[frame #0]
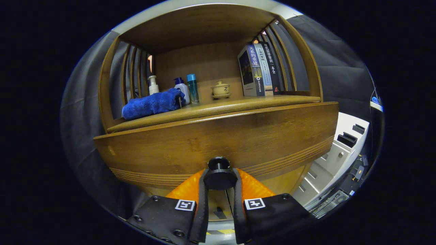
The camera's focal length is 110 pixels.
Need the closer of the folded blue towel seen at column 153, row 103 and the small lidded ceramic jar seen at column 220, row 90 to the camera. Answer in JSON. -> {"estimate": "folded blue towel"}
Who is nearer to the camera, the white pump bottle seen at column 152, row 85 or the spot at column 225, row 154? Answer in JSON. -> {"estimate": "spot at column 225, row 154"}
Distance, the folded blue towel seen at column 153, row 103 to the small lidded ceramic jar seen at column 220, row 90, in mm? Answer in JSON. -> {"estimate_mm": 280}
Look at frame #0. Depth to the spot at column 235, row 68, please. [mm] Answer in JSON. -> {"estimate_mm": 488}
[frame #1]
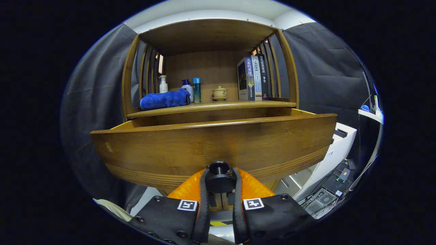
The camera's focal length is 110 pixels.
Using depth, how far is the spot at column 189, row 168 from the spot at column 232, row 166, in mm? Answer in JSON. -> {"estimate_mm": 61}
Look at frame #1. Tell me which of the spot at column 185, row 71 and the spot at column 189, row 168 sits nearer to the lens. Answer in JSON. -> {"estimate": "spot at column 189, row 168"}
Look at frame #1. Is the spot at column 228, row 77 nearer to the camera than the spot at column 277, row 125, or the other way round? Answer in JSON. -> {"estimate": "spot at column 277, row 125"}
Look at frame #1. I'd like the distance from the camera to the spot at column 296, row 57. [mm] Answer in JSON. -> {"estimate_mm": 776}
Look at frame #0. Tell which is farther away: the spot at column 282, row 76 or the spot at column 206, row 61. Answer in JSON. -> {"estimate": "spot at column 206, row 61"}
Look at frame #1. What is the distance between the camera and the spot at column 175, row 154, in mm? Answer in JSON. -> {"estimate_mm": 134}
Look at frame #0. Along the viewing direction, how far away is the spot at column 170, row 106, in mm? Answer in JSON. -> {"estimate_mm": 255}
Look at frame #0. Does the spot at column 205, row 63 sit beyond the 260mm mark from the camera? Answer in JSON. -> {"estimate": true}
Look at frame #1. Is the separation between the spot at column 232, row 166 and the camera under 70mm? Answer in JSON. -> {"estimate": false}
